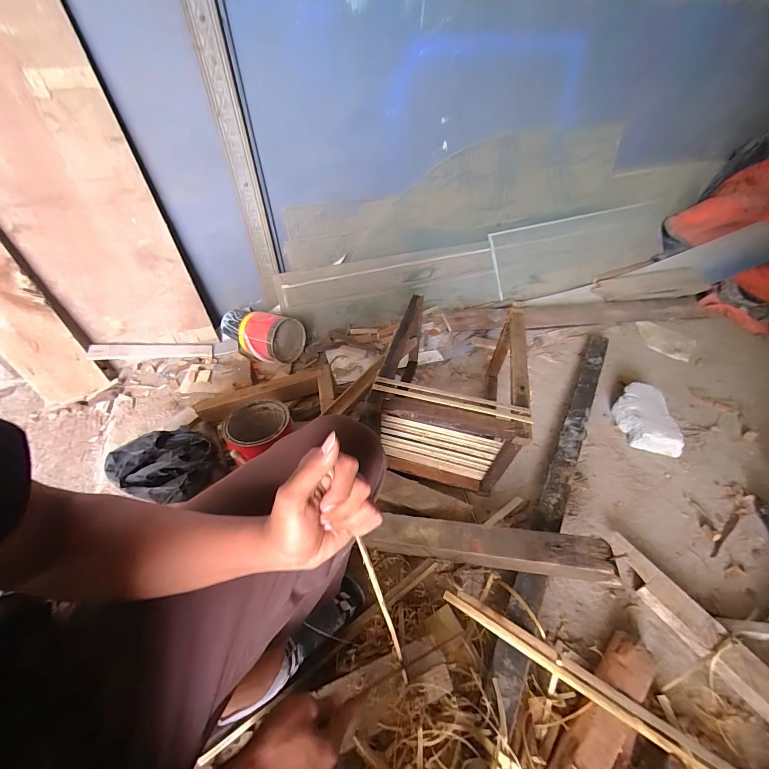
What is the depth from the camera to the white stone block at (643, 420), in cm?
94.4
